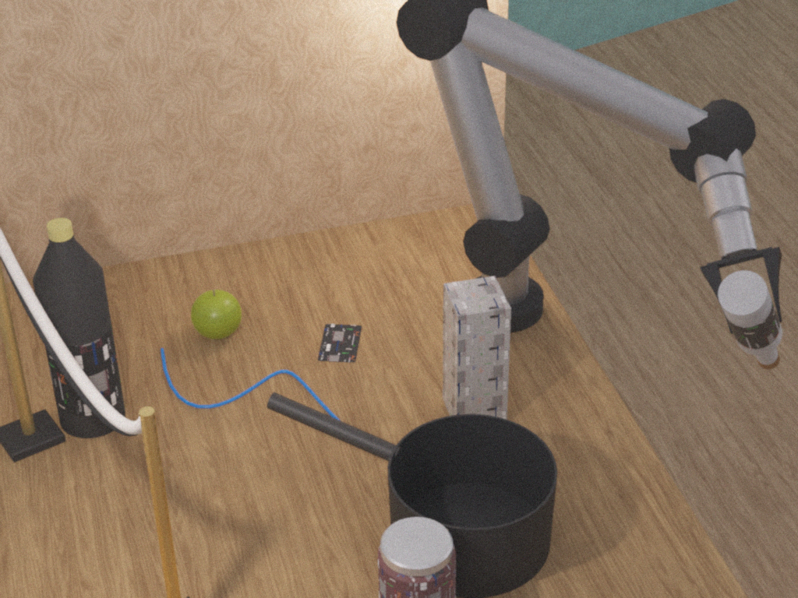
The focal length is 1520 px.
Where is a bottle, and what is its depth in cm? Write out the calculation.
Location: (752, 316)
Edges: (731, 328), (776, 312)
Apparent span = √((776 − 731)² + (328 − 312)²) = 48 px
True span ≈ 5.8 cm
Distance from the camera = focal length × true span ÷ apparent span = 1520 × 5.8 ÷ 48 = 183.7 cm
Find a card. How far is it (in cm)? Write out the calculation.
Location: (340, 342)
Edges: (321, 342), (358, 344)
Apparent span = √((358 − 321)² + (344 − 342)²) = 37 px
True span ≈ 5.3 cm
Distance from the camera = focal length × true span ÷ apparent span = 1520 × 5.3 ÷ 37 = 217.7 cm
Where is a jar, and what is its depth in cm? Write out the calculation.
Location: (416, 560)
Edges: (378, 557), (455, 557)
Apparent span = 455 − 378 = 77 px
True span ≈ 8.4 cm
Distance from the camera = focal length × true span ÷ apparent span = 1520 × 8.4 ÷ 77 = 165.8 cm
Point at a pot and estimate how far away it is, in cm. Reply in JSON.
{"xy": [464, 490], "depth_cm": 191.5}
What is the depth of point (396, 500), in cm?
175.2
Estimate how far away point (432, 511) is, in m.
1.884
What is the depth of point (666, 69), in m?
4.732
